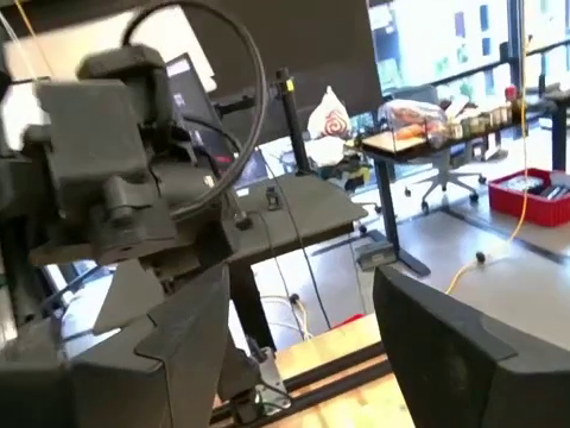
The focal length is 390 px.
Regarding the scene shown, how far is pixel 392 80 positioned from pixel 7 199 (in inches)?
152.65

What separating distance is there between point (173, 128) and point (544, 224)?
2.950 m

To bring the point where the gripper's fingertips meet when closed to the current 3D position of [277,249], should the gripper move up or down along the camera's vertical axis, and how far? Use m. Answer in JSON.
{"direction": "down", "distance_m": 0.072}

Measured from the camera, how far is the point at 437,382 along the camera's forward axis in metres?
0.075

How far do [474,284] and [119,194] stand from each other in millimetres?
2434

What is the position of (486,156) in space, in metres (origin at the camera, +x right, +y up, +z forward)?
(1.924, 0.552, 3.756)

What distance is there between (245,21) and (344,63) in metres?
0.920

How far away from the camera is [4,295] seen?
0.504 feet

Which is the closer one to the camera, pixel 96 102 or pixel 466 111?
pixel 96 102

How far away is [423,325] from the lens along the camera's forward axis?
0.260 ft

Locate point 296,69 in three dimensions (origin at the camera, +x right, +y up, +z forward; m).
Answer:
(0.092, 1.229, 3.275)

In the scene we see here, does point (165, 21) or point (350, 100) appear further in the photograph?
point (350, 100)

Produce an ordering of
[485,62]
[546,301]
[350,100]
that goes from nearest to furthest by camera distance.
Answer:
[546,301] < [350,100] < [485,62]

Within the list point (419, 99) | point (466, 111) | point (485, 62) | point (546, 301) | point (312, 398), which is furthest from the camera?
point (485, 62)

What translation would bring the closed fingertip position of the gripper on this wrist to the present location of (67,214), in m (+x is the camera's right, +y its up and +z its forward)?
(-0.090, 0.019, 0.035)

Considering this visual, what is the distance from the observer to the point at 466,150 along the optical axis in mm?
3367

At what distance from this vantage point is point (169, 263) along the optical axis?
29.0cm

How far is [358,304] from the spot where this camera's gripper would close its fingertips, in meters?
2.331

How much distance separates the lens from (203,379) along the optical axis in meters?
0.078

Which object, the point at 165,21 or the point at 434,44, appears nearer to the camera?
the point at 165,21

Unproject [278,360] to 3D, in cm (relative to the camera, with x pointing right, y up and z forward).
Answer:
(-1.6, -34.2, 89.3)

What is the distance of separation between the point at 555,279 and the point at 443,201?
1.321 m

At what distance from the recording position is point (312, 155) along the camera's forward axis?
3.125 m

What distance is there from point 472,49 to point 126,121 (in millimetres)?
4371

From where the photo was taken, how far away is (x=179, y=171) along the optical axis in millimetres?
235

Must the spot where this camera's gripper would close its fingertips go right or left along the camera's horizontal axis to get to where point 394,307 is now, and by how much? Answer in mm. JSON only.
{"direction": "right", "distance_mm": 20}

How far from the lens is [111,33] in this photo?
2.918 m
